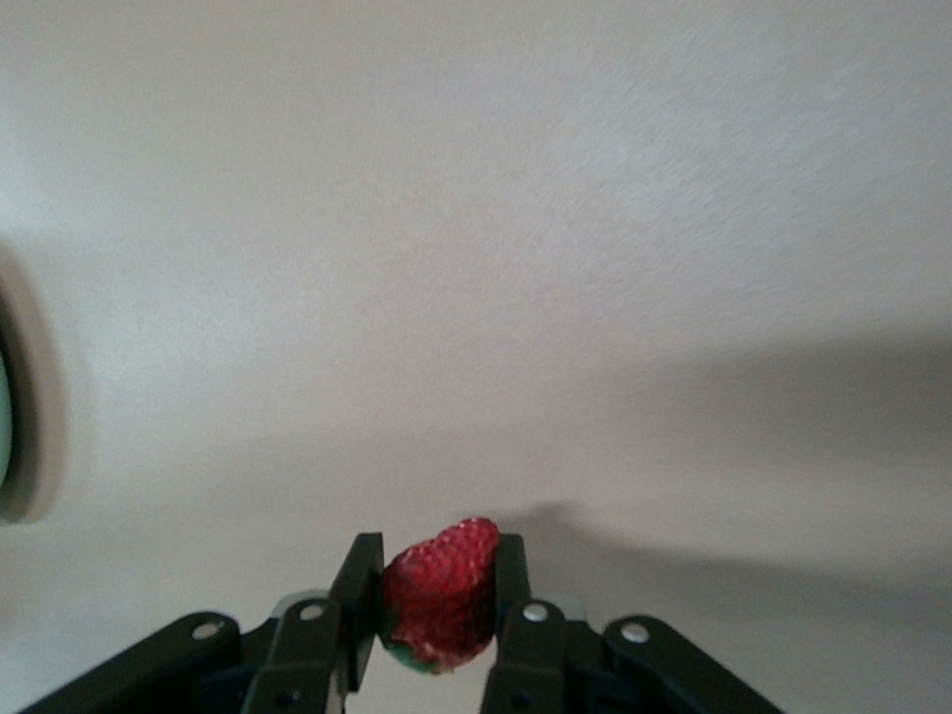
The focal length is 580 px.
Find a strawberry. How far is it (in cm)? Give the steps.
Pixel: (439, 592)
Edge pixels: (432, 674), (445, 528)
Size in the image = sqrt((445 - 432)^2 + (674 - 528)^2) = 147 px
Physical size: about 3.3 cm
Depth = focal length * physical size / size in the image = 580 * 3.3 / 147 = 13.0 cm
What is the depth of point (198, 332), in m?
0.233
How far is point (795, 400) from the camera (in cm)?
13.1
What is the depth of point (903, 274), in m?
0.118
